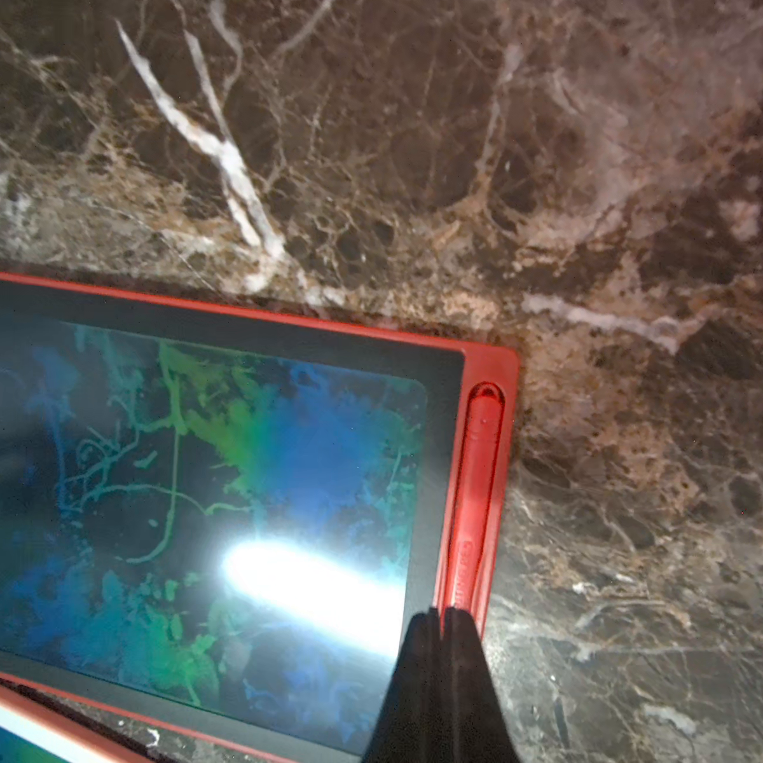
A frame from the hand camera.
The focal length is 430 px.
Q: Give me the side offset to the red stylus, measured from the fingertips. (in mm) A rough figure will do.
A: right by 13 millimeters
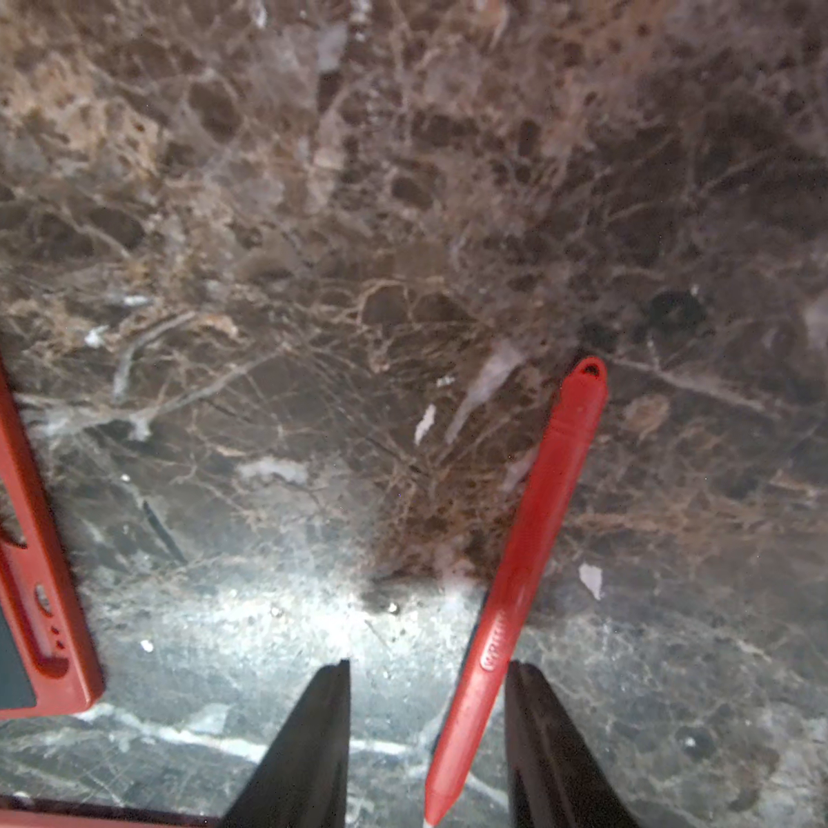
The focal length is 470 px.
Q: Give me the side offset to the red stylus, measured from the fingertips.
(A) right by 30 millimeters
(B) left by 30 millimeters
A: A
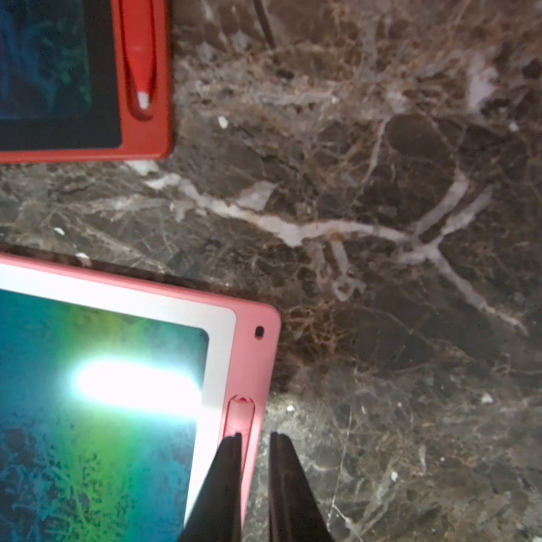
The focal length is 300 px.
Q: Give me the side offset to the red stylus, measured from the fingertips.
(A) left by 37 millimeters
(B) right by 37 millimeters
A: A
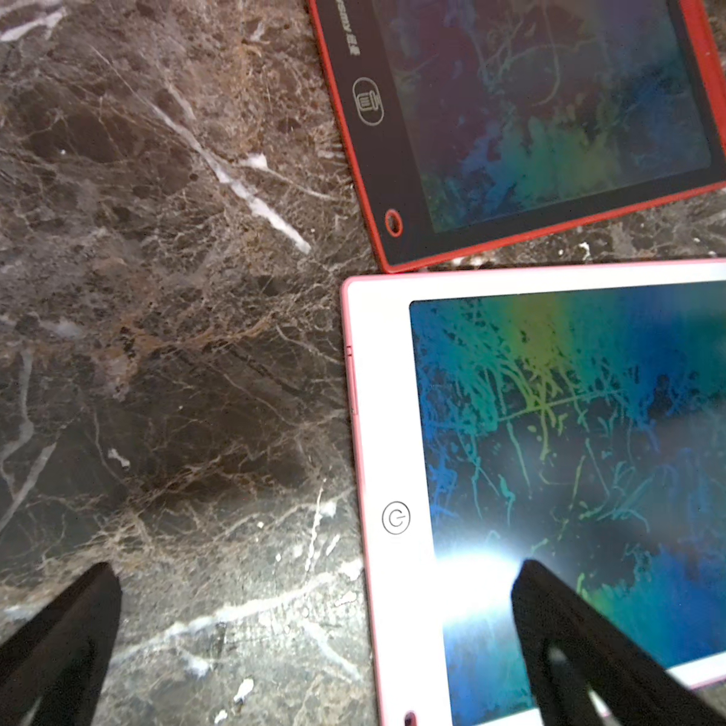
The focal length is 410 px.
Q: Give me the side offset to the pink writing tablet, measured from the fingertips.
(A) right by 133 millimeters
(B) left by 133 millimeters
A: A
